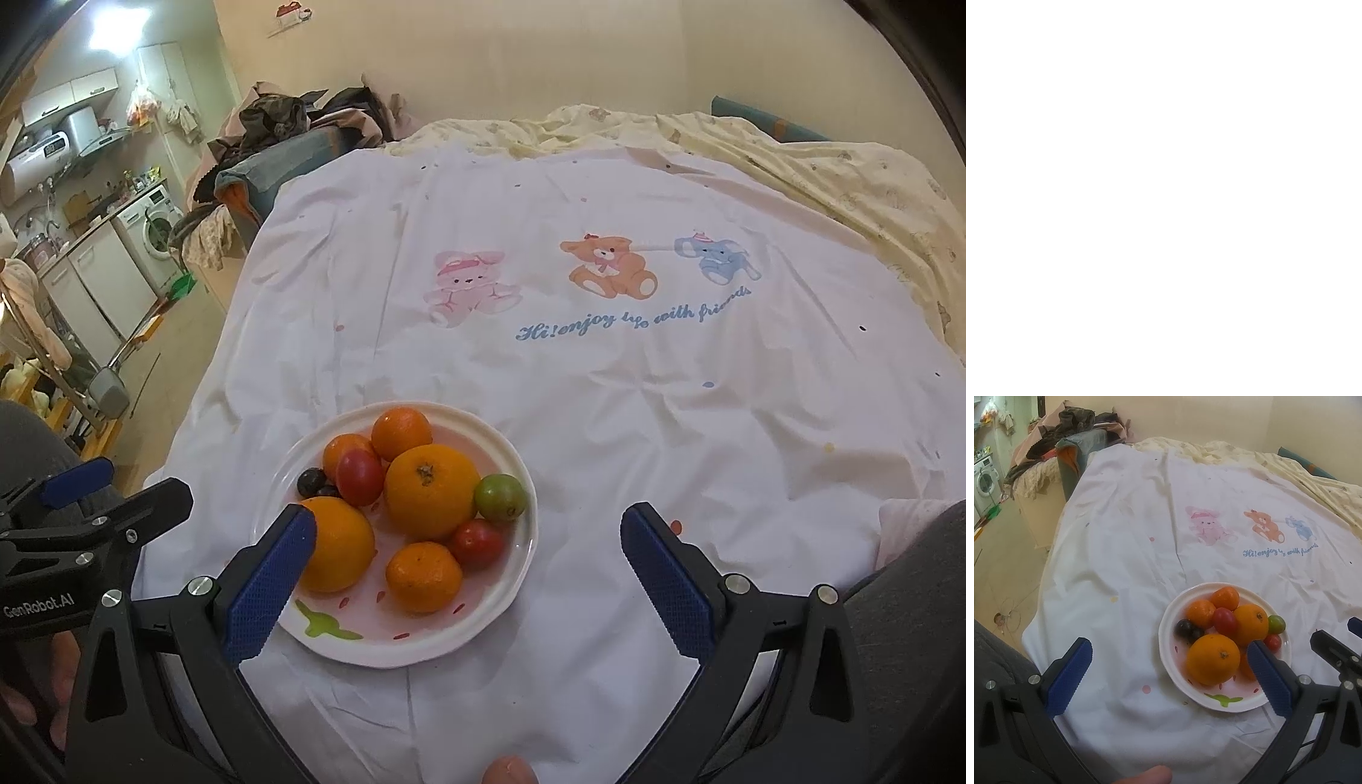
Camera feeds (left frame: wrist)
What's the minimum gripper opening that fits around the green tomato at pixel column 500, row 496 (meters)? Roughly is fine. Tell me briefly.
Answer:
Roughly 0.03 meters.
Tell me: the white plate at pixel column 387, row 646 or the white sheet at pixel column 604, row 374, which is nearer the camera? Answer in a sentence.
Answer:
The nearer one is the white plate.
